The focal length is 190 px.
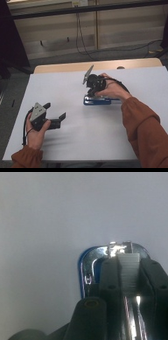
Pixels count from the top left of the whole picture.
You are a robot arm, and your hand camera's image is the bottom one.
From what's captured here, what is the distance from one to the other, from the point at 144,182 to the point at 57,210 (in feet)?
0.27

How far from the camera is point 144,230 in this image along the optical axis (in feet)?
0.53

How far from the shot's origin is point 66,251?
0.531ft

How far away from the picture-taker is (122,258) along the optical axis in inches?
3.83

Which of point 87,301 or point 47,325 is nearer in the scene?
point 87,301

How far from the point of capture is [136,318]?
0.10 metres

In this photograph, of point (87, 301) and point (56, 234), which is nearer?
point (87, 301)

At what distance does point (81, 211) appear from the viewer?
0.552 feet

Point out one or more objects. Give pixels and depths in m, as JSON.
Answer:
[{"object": "staple strip", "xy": [129, 269], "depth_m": 0.095}]

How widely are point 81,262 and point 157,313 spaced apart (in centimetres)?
8.8

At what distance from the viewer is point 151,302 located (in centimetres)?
7.2

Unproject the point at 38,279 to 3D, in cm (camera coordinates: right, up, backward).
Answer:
(-3.6, -1.9, -15.9)

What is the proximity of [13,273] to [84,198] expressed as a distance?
0.09 metres

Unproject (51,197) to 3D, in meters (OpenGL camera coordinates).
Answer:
(-0.028, 0.051, -0.173)

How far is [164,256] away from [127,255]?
0.07 meters

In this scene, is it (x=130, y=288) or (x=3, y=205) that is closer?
(x=130, y=288)

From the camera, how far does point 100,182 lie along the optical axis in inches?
6.81

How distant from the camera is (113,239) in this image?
162mm
